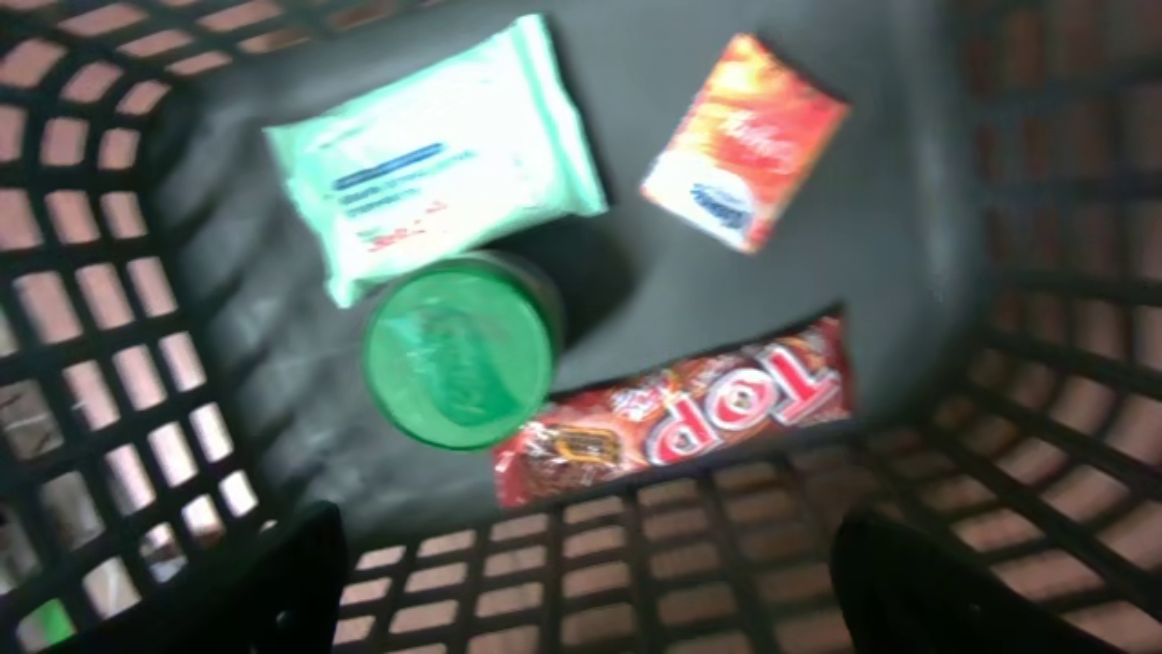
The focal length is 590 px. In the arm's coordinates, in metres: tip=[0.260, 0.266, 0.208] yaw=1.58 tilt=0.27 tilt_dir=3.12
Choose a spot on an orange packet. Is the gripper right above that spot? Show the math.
Orange packet: pixel (759, 124)
Where the gripper would land: (580, 325)
Offset right in the picture ~ 0.076 m
Offset up in the picture ~ 0.090 m
Picture right, in the arm's axes = (cos(yaw), sin(yaw)) = (cos(1.58), sin(1.58)) = (-0.009, 1.000)
Picture up, in the arm's axes = (-sin(yaw), cos(yaw)) = (-1.000, -0.009)
Move = offset right * picture right + offset up * picture up = 0.076 * (-0.009, 1.000) + 0.090 * (-1.000, -0.009) = (-0.091, 0.075) m
New position = tip + move = (0.260, 0.266) + (-0.091, 0.075) = (0.169, 0.341) m
Length of the move = sqrt((-0.091)**2 + 0.075**2) = 0.118 m
Lined up (within 0.02 m)? 0.118 >= 0.02, so no
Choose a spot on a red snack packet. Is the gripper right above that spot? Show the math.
Red snack packet: pixel (643, 424)
Where the gripper would land: (580, 325)
Offset right in the picture ~ 0.030 m
Offset up in the picture ~ -0.044 m
Picture right, in the arm's axes = (cos(yaw), sin(yaw)) = (cos(1.58), sin(1.58)) = (-0.009, 1.000)
Picture up, in the arm's axes = (-sin(yaw), cos(yaw)) = (-1.000, -0.009)
Move = offset right * picture right + offset up * picture up = 0.030 * (-0.009, 1.000) + (-0.044) * (-1.000, -0.009) = (0.044, 0.030) m
New position = tip + move = (0.260, 0.266) + (0.044, 0.030) = (0.304, 0.296) m
Length of the move = sqrt(0.044**2 + 0.030**2) = 0.053 m
Lined up (within 0.02 m)? 0.053 >= 0.02, so no
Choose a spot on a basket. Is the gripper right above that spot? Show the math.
Basket: pixel (191, 420)
Where the gripper would land: (580, 325)
Offset right in the picture ~ -0.176 m
Offset up in the picture ~ -0.042 m
Picture right, in the arm's axes = (cos(yaw), sin(yaw)) = (cos(1.58), sin(1.58)) = (-0.009, 1.000)
Picture up, in the arm's axes = (-sin(yaw), cos(yaw)) = (-1.000, -0.009)
Move = offset right * picture right + offset up * picture up = -0.176 * (-0.009, 1.000) + (-0.042) * (-1.000, -0.009) = (0.044, -0.176) m
New position = tip + move = (0.260, 0.266) + (0.044, -0.176) = (0.304, 0.090) m
Length of the move = sqrt(0.044**2 + (-0.176)**2) = 0.181 m
Lined up (within 0.02 m)? 0.181 >= 0.02, so no
